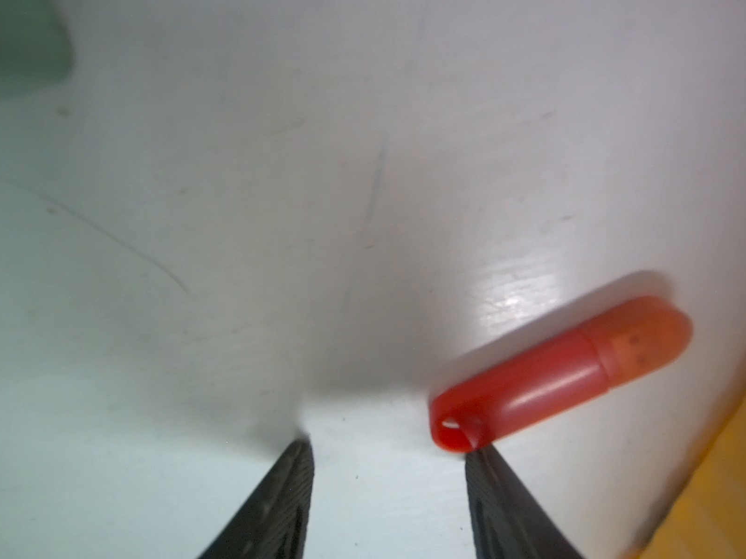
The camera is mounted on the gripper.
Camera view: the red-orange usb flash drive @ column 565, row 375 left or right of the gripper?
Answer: right
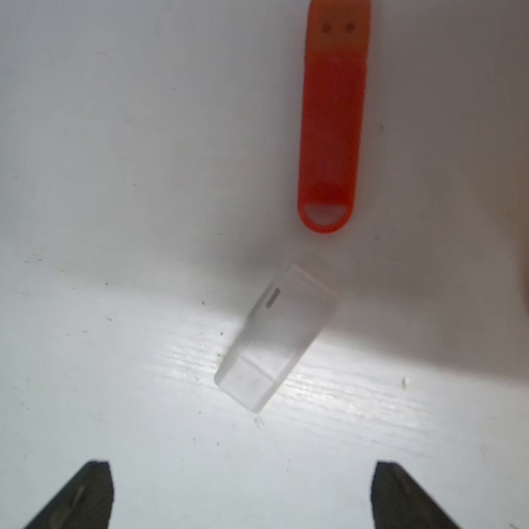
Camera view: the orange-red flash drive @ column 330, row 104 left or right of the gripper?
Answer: right
